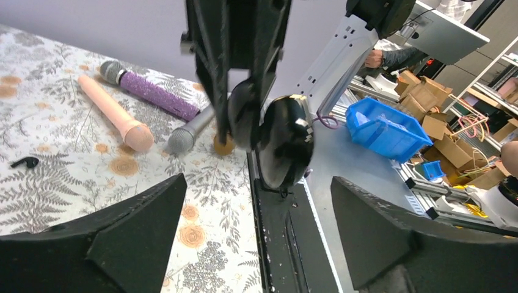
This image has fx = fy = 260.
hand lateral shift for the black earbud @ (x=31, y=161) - 0.334 meters to the left
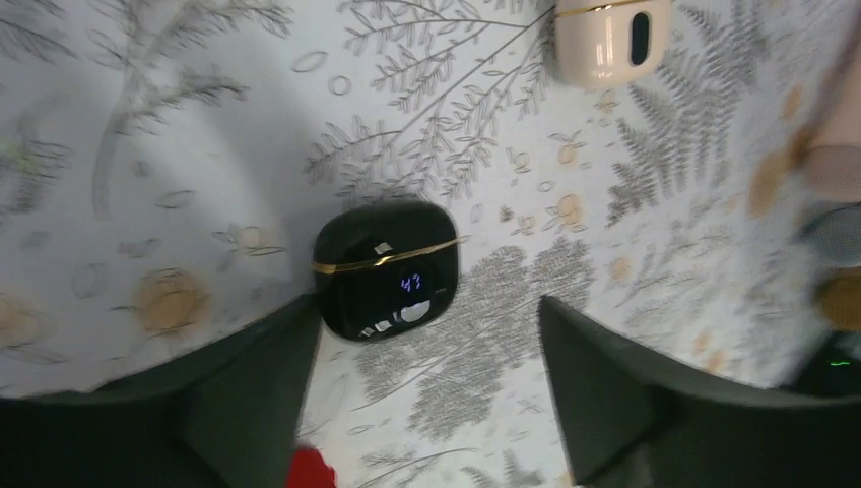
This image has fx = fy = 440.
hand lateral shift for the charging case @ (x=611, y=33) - 0.068 meters to the right
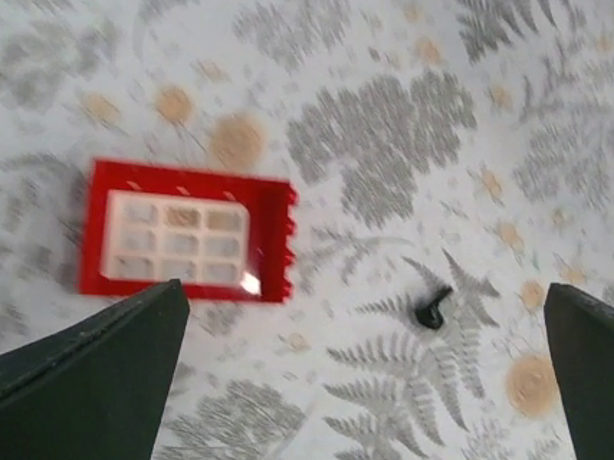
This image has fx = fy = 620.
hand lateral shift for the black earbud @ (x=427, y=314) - 0.036 meters to the right
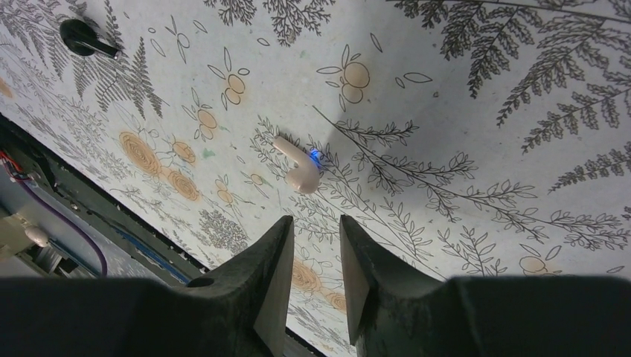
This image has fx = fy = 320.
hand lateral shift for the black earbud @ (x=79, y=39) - 0.123 meters to the left
